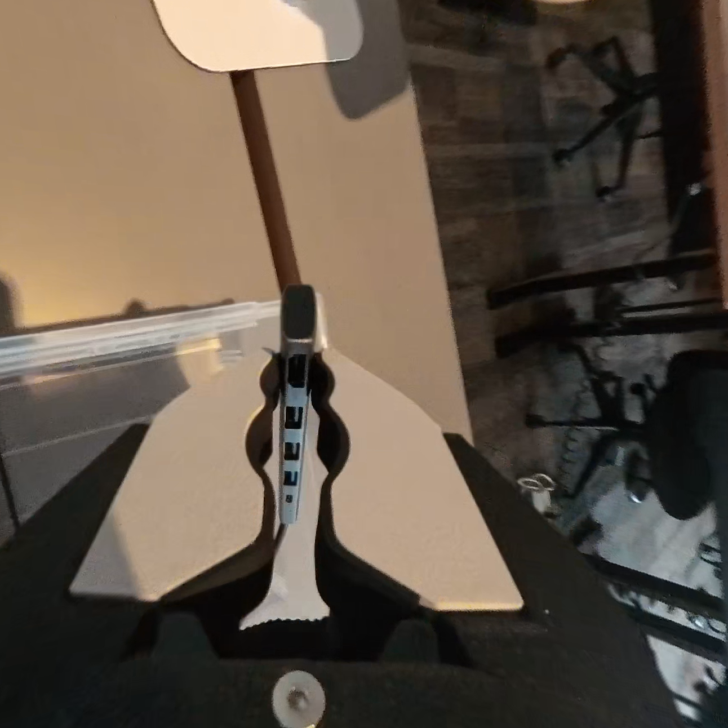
Between pixel (x=301, y=600) and pixel (x=38, y=239), the object deeper in the scene is pixel (x=301, y=600).
Straight-line distance, pixel (x=38, y=239) to pixel (x=171, y=177): 3.5 inches.
Looking at pixel (x=105, y=202) and pixel (x=582, y=236), the one further back is pixel (x=582, y=236).
As far as I can tell, pixel (x=638, y=245) is 104.7 inches from the camera.
The estimated depth of pixel (x=171, y=177) from the camera is 10.6 inches.
The distance between the camera and pixel (x=611, y=271) comes out to 68.1 inches.
